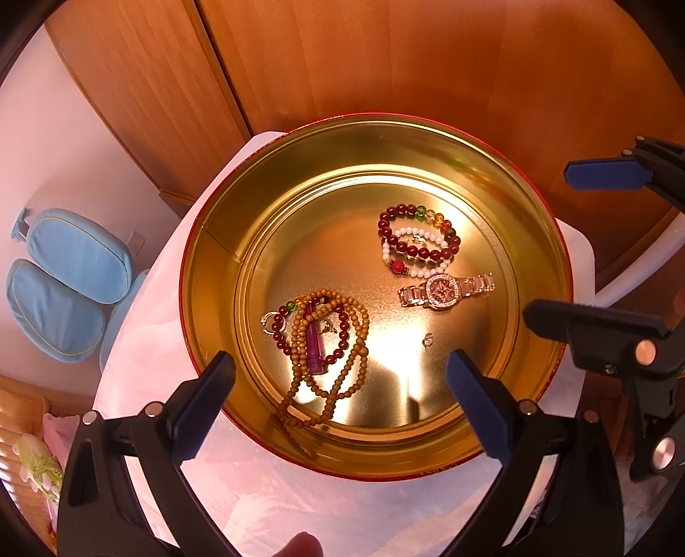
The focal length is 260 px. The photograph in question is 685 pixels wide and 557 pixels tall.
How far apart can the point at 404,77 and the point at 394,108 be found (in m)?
0.05

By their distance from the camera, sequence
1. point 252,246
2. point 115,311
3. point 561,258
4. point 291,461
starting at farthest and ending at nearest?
point 115,311 → point 252,246 → point 561,258 → point 291,461

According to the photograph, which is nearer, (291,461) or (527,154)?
(291,461)

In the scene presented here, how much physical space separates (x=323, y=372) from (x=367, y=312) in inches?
2.37

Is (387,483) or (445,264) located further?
(445,264)

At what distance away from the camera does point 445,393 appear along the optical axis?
0.588ft

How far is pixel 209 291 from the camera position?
0.613 ft

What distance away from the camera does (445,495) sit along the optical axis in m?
0.15

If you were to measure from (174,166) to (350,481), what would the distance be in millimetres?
894

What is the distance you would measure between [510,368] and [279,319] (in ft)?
0.64

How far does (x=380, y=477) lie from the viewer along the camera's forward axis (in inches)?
3.71

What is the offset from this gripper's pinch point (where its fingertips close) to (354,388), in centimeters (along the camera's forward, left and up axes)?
(5.9, -1.1, -4.7)

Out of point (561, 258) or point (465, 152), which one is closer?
point (561, 258)

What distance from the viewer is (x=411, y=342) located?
0.653 ft

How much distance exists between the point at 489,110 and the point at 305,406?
1.184 ft

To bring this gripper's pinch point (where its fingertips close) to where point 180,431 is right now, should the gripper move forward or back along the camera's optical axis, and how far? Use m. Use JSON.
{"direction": "back", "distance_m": 0.069}

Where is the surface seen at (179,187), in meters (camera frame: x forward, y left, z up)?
(0.801, 0.596, 0.349)

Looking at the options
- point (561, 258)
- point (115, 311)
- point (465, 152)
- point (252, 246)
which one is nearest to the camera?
point (561, 258)

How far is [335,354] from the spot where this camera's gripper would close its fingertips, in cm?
7.1

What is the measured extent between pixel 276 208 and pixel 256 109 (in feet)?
0.93

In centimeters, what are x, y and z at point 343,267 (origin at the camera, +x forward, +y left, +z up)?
(23.0, -0.3, 1.2)

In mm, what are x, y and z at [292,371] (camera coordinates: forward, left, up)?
(198, 38, -72)

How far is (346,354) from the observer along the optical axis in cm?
20.1

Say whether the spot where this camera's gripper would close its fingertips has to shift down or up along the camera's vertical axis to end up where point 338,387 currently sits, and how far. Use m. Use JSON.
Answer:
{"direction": "down", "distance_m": 0.046}

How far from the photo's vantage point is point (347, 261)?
0.23 metres

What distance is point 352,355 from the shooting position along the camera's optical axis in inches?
7.69

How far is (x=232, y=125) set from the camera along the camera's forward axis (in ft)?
1.31
